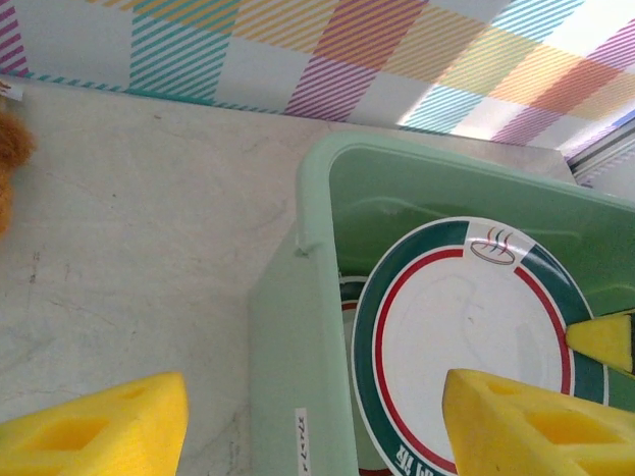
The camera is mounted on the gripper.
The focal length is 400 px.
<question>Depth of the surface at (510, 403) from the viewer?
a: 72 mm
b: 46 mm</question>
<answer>a</answer>
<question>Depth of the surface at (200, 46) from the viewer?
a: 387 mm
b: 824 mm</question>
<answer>a</answer>
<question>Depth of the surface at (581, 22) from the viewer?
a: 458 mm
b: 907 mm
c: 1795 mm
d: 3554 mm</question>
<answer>a</answer>
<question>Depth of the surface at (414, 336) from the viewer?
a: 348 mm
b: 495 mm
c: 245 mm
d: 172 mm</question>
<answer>c</answer>
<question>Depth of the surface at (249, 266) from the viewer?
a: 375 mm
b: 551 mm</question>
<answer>a</answer>
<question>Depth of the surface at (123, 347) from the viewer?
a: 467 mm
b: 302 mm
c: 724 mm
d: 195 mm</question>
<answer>b</answer>
